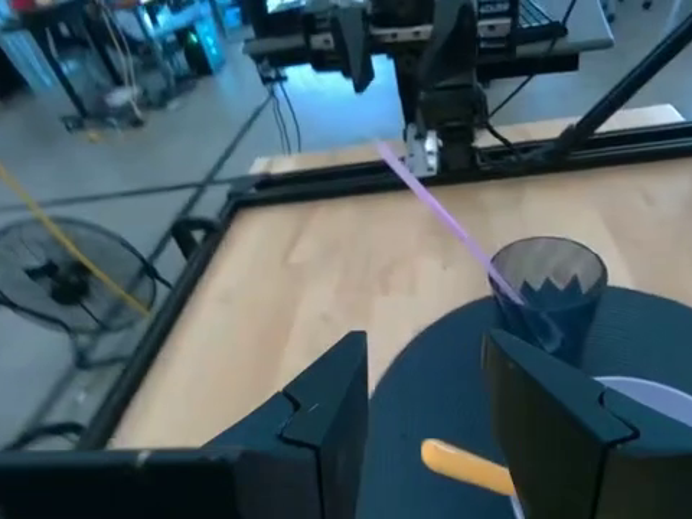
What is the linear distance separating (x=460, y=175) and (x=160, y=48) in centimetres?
432.2

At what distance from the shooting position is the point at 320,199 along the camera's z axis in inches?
29.51

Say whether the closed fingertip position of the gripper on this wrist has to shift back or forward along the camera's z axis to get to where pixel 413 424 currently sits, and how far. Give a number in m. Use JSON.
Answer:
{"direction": "forward", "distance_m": 0.297}

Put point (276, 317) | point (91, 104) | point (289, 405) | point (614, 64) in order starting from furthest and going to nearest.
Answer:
point (91, 104)
point (614, 64)
point (276, 317)
point (289, 405)

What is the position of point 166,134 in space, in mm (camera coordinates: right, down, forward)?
(-1395, -973, 3745)

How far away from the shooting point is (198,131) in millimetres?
3652

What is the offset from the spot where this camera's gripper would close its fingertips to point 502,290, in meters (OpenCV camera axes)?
(0.102, 0.003, 0.241)

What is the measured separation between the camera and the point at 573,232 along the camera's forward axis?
55.1 cm

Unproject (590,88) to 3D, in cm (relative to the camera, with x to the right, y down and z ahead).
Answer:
(138.5, -97.0, 255.1)

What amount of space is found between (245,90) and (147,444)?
415.6 centimetres

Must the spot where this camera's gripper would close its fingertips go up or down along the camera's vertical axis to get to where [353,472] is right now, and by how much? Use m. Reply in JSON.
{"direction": "down", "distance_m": 0.019}

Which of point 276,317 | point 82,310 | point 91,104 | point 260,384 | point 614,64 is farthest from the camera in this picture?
point 91,104

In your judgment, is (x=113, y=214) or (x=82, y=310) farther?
(x=113, y=214)

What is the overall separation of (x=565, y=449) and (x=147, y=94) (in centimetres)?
479.5

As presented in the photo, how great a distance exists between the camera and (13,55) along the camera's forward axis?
15.007 feet

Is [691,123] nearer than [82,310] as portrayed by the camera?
Yes

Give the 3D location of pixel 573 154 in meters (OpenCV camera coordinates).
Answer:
(0.329, -0.152, 0.655)

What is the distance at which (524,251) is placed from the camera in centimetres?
39.0

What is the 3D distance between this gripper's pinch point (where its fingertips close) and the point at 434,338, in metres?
0.378

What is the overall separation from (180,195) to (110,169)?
0.949 metres

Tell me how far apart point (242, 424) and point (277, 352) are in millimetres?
460

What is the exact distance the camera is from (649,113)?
2.361 ft

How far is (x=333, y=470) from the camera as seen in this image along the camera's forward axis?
0.222 ft

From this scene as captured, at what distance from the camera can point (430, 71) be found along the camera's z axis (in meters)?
0.352

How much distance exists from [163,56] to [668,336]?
4.721 metres

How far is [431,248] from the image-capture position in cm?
59.2

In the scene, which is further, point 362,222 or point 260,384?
point 362,222
